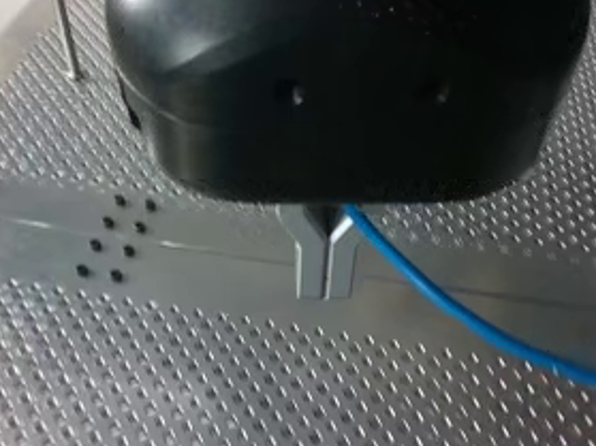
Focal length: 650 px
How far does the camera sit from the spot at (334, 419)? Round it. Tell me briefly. About 46 cm.
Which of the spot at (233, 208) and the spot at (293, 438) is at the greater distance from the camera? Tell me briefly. The spot at (233, 208), it's more distant.
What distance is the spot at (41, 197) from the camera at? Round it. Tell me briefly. I'd estimate 61 cm.
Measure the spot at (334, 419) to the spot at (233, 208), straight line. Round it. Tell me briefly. I get 24 cm.
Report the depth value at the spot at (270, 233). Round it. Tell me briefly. Looks like 59 cm.
